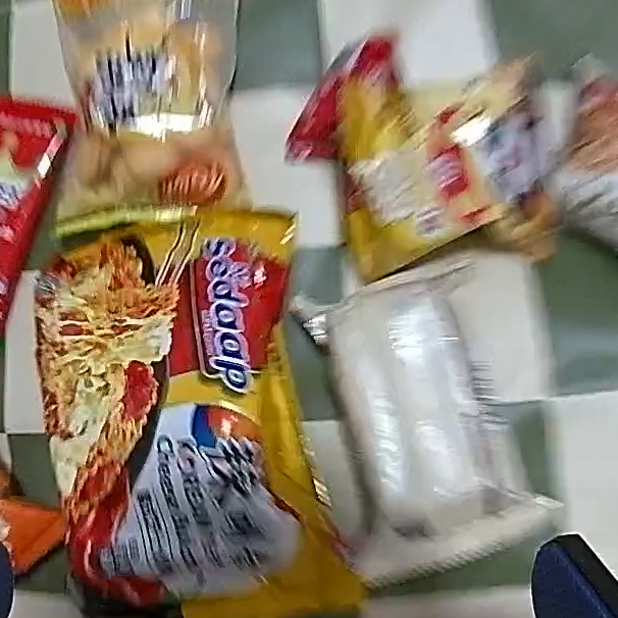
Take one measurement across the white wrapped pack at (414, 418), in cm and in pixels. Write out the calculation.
Actual size ≈ 12.2 cm
Edge pixels: (372, 285), (461, 561)
Size in the image = √((461 − 372)² + (561 − 285)²) = 290 px
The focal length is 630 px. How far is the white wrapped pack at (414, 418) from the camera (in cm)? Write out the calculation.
Depth = focal length × actual size / size in the image = 630 × 12.2 / 290 = 26.5 cm
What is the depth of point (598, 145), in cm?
24.7
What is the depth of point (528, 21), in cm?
25.9
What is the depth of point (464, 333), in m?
0.256
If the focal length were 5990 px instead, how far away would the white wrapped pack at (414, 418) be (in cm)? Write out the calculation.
Depth = focal length × actual size / size in the image = 5990 × 12.2 / 290 = 252.0 cm
